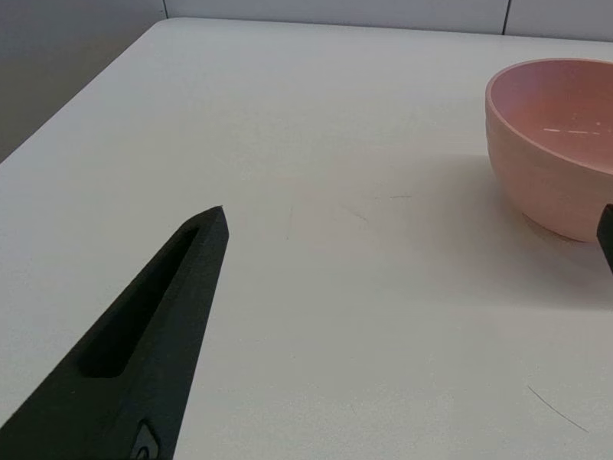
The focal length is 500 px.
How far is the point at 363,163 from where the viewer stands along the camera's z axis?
358 millimetres

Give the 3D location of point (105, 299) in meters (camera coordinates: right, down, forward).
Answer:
(-0.101, 0.036, 0.270)

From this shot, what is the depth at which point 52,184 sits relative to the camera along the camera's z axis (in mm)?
354

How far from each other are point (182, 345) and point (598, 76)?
13.05 inches

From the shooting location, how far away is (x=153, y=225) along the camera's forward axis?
1.034ft

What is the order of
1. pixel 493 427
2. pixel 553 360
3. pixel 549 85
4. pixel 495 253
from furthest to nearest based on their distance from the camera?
pixel 549 85 → pixel 495 253 → pixel 553 360 → pixel 493 427

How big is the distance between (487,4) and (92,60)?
48.5 centimetres

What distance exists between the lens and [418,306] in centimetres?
25.2

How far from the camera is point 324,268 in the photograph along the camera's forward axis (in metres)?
0.278

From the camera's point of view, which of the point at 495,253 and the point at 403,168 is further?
the point at 403,168

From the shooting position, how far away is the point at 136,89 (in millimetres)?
463

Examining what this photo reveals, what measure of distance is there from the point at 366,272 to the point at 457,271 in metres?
0.052

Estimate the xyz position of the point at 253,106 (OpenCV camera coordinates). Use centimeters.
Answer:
(-4.3, -10.4, 43.2)

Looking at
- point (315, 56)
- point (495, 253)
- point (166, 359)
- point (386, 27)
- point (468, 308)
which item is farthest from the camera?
point (386, 27)

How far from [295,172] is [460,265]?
13.8 cm

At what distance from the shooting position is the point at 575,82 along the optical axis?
313 millimetres

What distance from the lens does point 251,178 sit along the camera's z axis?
349 millimetres

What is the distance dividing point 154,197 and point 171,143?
6.8 centimetres

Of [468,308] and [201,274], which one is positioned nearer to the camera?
[201,274]

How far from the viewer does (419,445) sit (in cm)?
19.5

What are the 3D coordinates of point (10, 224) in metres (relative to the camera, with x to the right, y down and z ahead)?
(-0.173, -0.003, 0.322)

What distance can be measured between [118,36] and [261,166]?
1.269ft

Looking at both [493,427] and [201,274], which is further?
[493,427]
